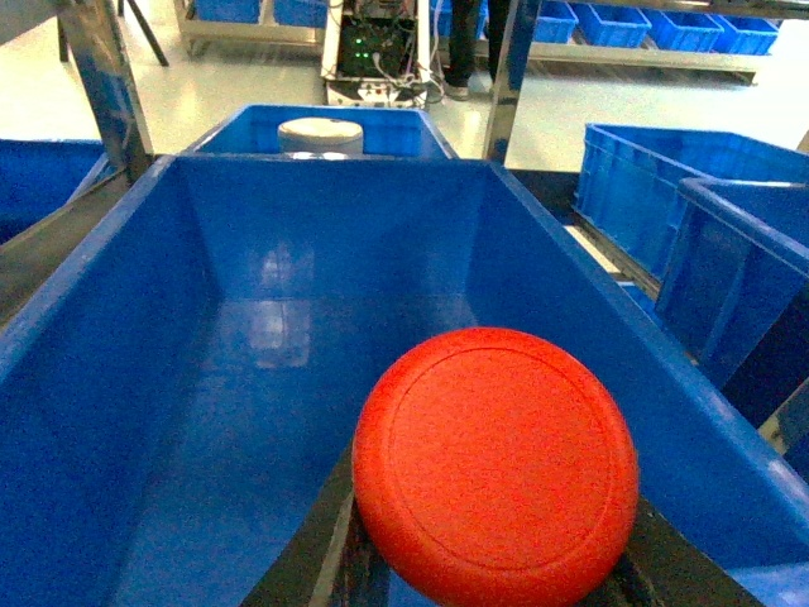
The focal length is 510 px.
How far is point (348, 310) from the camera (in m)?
0.598
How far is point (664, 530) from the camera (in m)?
0.066
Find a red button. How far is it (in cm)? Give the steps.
Pixel: (496, 464)
Edges: (352, 467), (637, 467)
Apparent span = 637 - 352 = 285 px
True span ~ 3.7 cm
Depth = focal length * true span / apparent span = 510 * 3.7 / 285 = 6.6 cm
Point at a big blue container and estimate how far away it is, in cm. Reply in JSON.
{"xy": [77, 297], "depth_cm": 30.0}
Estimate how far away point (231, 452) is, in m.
0.416
